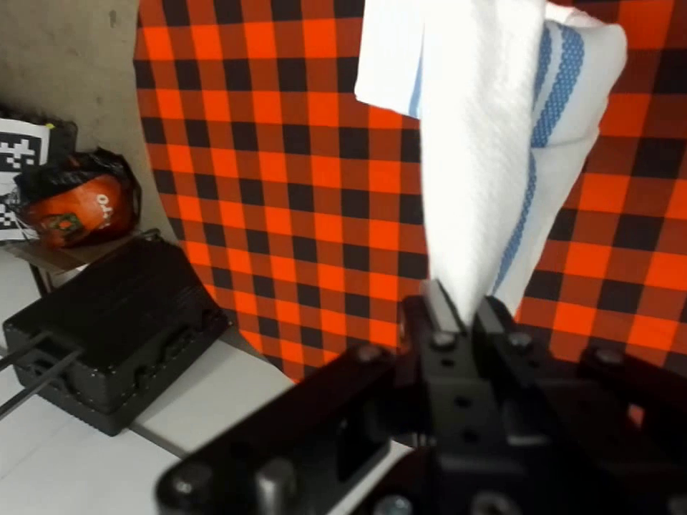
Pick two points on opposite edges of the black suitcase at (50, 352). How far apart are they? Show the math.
True size ≈ 41.5 cm
Edge pixels: (21, 309), (105, 432)
Size in pixels = √((105 - 21)² + (432 - 309)²) = 149 px
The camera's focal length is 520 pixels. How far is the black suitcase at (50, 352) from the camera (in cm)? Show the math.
Distance from the camera = focal length × true size / size in pixels = 520 × 41.5 / 149 = 144.8 cm
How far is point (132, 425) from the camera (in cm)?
153.3
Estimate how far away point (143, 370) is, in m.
1.493
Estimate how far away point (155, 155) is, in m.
0.799
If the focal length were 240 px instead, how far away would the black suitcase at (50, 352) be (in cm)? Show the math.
Distance from the camera = focal length × true size / size in pixels = 240 × 41.5 / 149 = 66.8 cm
